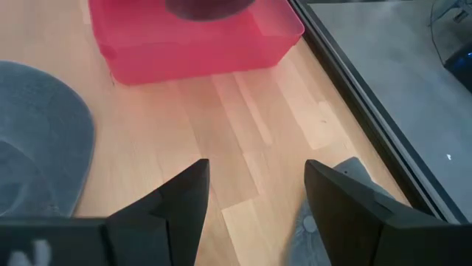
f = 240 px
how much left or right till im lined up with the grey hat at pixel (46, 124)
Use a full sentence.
The left/right displacement of the grey hat at pixel (46, 124) relative to the tool tip is 177 millimetres to the left.

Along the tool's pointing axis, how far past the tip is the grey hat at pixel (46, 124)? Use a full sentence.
The grey hat at pixel (46, 124) lies ahead of the gripper tips, along the gripper axis, by 103 millimetres.

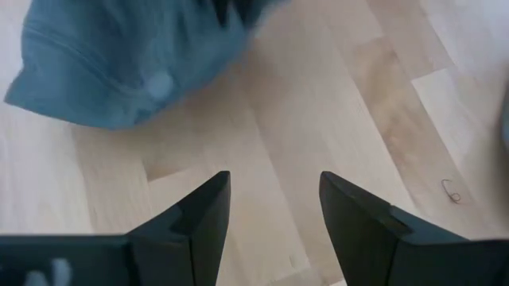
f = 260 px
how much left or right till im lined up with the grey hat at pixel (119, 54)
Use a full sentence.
The left/right displacement of the grey hat at pixel (119, 54) relative to the tool tip is 96 millimetres to the left.

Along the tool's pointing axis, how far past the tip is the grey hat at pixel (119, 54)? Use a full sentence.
The grey hat at pixel (119, 54) lies ahead of the gripper tips, along the gripper axis, by 77 millimetres.

